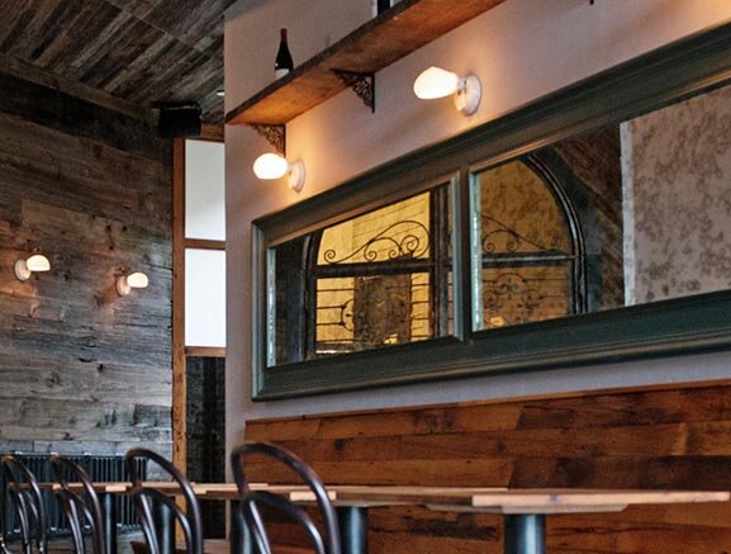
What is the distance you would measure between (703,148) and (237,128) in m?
3.47

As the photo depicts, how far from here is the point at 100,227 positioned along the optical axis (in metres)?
9.36

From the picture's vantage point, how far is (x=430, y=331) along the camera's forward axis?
5.07 m

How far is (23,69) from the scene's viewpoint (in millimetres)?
8847

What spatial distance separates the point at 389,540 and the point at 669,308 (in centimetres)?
168

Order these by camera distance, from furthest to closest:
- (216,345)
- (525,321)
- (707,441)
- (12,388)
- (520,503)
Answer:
(216,345)
(12,388)
(525,321)
(707,441)
(520,503)

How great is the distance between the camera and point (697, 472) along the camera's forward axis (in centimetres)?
361

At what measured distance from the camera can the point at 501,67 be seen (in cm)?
479

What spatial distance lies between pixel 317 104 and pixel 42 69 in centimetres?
376

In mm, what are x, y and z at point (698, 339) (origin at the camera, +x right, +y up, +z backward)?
(976, -189, -3738)

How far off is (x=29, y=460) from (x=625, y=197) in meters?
5.39

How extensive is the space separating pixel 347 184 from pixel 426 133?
0.59 metres

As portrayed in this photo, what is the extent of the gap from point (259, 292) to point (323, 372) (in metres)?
0.79

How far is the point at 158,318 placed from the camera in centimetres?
976

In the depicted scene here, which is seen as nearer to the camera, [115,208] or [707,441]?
[707,441]

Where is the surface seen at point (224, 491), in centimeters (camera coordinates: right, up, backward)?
(-45, -68, -378)

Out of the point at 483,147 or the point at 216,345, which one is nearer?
the point at 483,147

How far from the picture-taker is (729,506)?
11.4 ft

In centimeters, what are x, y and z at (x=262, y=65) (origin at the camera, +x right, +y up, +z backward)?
(-56, 114, -657)

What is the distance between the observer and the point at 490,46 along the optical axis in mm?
4864

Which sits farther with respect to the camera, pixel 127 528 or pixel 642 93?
pixel 127 528

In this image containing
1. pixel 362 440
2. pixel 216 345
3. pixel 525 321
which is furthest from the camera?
pixel 216 345

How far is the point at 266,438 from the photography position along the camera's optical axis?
5.99 metres
